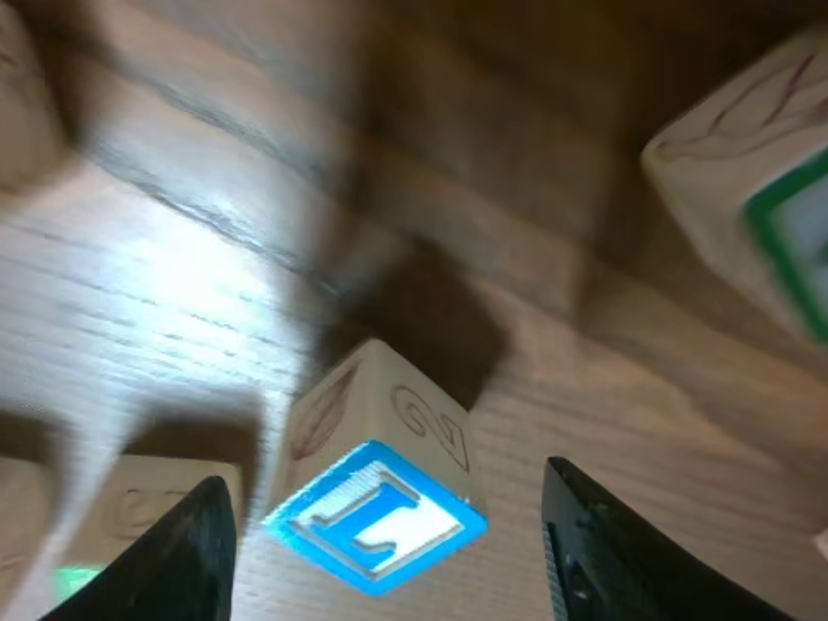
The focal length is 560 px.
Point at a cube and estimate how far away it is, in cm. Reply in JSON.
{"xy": [378, 492], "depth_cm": 9.5}
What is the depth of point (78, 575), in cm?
10.6
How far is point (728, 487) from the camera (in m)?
0.135
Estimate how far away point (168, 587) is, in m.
0.067
